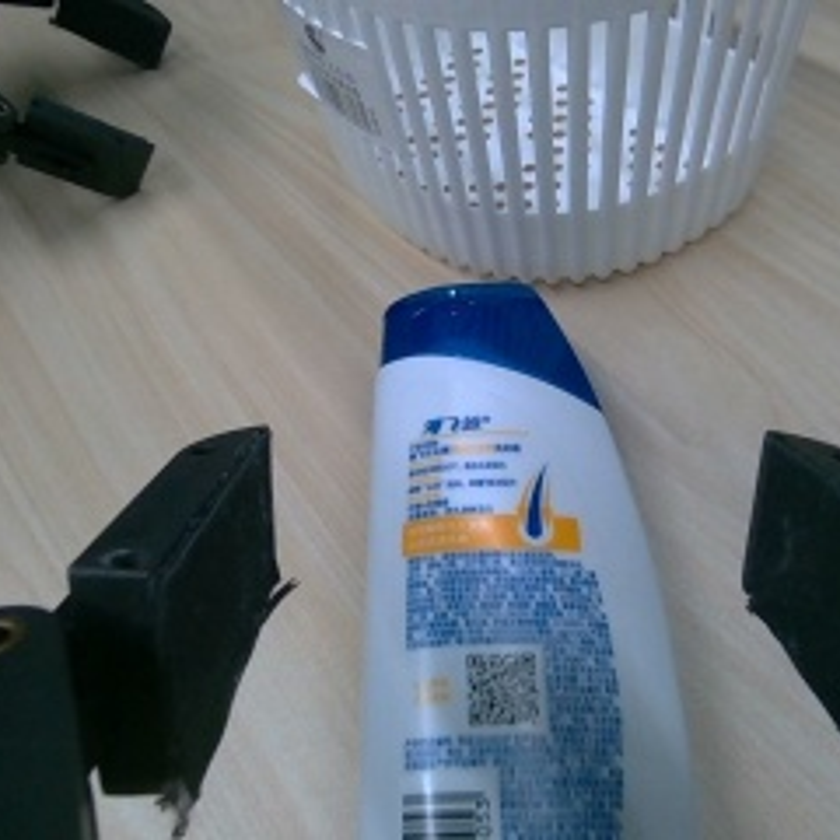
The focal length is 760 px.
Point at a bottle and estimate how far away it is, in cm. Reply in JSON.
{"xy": [519, 579], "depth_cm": 14.4}
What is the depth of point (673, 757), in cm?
13.5
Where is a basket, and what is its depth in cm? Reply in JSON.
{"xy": [554, 120], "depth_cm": 18.2}
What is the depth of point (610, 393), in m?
0.203
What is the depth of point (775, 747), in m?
0.153
